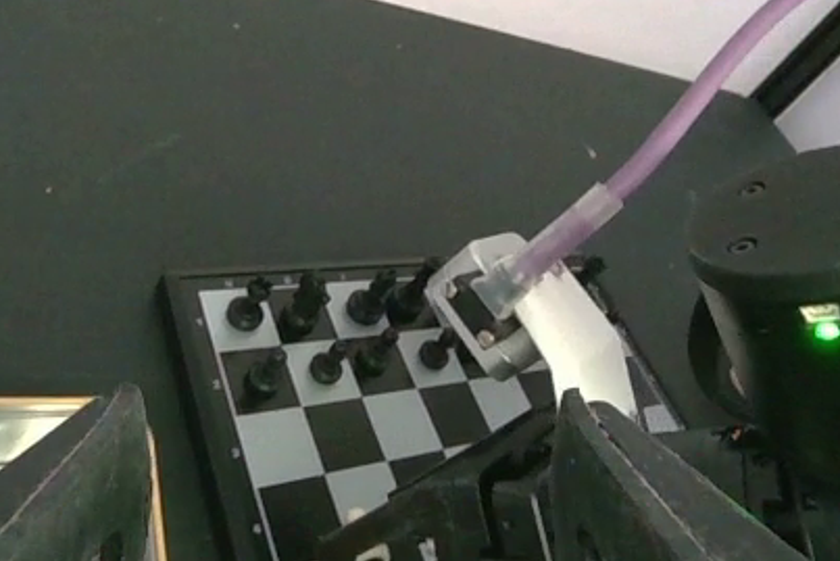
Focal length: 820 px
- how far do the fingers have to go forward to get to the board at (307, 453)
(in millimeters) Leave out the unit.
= 188
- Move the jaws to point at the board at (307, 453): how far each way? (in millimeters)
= left by 21 / down by 191
